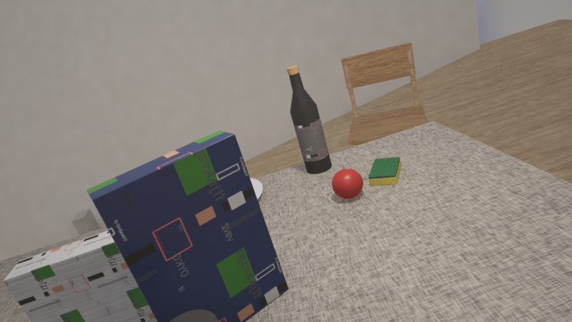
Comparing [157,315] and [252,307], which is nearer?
[157,315]

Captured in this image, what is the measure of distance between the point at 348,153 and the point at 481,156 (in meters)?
0.365

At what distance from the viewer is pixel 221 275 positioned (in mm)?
580

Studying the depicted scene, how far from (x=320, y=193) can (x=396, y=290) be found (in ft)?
1.286

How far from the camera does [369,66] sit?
2302 millimetres

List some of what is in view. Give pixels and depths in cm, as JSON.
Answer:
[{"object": "box", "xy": [193, 232], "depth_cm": 54.1}, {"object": "sponge", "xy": [385, 171], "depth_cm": 91.0}, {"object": "bottle", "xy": [308, 126], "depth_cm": 101.0}]

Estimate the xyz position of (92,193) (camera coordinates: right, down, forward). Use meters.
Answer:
(-0.247, 0.042, 0.478)

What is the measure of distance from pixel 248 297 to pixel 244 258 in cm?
7.1

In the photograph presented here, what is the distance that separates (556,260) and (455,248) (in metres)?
0.140

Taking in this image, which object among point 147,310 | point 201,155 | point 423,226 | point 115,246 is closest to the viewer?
point 201,155

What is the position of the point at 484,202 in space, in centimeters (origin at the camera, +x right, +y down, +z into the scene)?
(39.0, 8.1, 73.7)

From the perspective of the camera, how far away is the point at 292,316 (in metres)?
0.603

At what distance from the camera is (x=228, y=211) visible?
56.8 centimetres

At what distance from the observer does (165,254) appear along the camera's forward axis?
1.713ft

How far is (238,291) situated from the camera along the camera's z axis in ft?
1.976

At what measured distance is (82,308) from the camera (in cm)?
63.4

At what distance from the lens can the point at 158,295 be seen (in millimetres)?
526

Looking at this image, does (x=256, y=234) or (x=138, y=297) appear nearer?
(x=256, y=234)
